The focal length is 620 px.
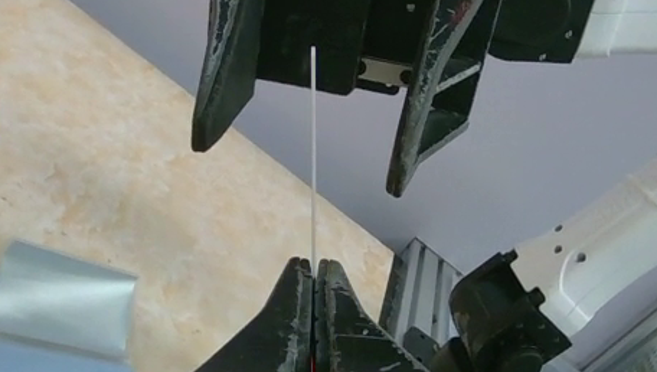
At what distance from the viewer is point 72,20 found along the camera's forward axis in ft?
2.31

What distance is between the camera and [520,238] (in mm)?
810

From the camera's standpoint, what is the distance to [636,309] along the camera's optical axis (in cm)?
79.6

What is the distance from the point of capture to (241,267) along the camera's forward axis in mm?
546

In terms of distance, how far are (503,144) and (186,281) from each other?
456 mm

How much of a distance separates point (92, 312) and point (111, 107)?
292 mm

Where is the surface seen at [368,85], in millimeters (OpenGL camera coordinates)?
(16, 42, -263)

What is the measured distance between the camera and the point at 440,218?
0.82 m

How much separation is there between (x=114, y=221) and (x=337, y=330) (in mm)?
422

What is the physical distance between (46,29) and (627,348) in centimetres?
79.4

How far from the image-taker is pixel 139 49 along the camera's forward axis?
0.82 metres

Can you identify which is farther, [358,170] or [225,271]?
[358,170]

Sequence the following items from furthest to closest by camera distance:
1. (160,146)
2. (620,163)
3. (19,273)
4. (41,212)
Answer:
(620,163), (160,146), (41,212), (19,273)

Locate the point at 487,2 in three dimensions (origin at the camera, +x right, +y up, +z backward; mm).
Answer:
(58, 67, -228)

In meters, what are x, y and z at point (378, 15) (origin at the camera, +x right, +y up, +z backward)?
(0.019, 0.066, -0.241)

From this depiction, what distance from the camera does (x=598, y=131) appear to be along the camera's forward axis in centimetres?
74.8

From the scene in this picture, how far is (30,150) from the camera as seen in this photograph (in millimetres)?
488

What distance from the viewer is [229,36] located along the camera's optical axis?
19.1 cm

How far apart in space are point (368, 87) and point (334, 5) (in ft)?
0.13

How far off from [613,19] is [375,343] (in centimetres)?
29.9

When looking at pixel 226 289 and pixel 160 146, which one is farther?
pixel 160 146

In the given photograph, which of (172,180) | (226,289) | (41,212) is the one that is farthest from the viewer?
(172,180)

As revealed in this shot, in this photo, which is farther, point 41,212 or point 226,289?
point 226,289
